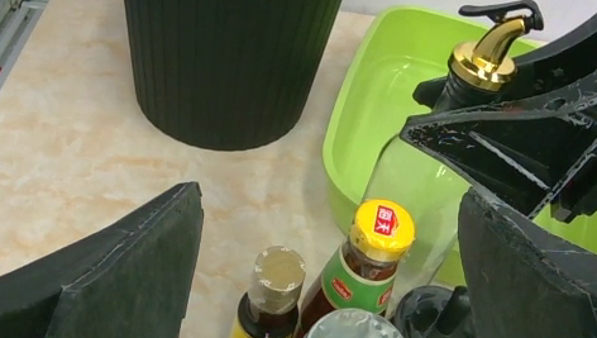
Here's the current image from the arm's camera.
From the camera's point of view, which is nearer: the yellow-capped sauce bottle seen at [375, 250] or the point at [115, 231]? Answer: The point at [115, 231].
What's the depth to the point at [79, 303]? Answer: 0.082 m.
Estimate how far from the lens the point at [125, 269] is. Answer: 0.099 m.
What is the distance between the camera and the point at [94, 336]? Answer: 0.087 m.
Is the point at [525, 150] nearer than 0.7 m to the camera or not? Answer: Yes.
For this photo, is the point at [14, 337] or the point at [12, 220] closer to the camera? Answer: The point at [14, 337].
Taking depth into account, what's the distance between the yellow-capped sauce bottle seen at [375, 250] and the point at [525, 150]? Answer: 0.091 m.
How far is the point at [115, 231] from the point at [94, 336]? Answer: 0.028 m.
